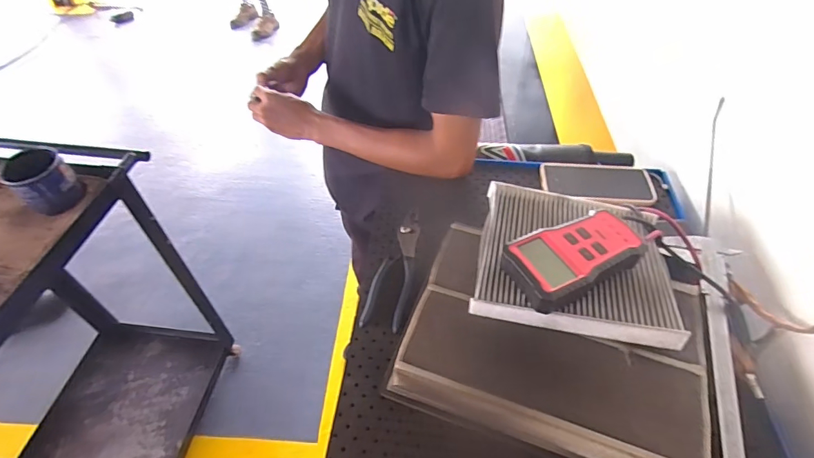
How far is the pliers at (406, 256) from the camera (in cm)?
59.0
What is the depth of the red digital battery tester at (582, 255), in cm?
47.3
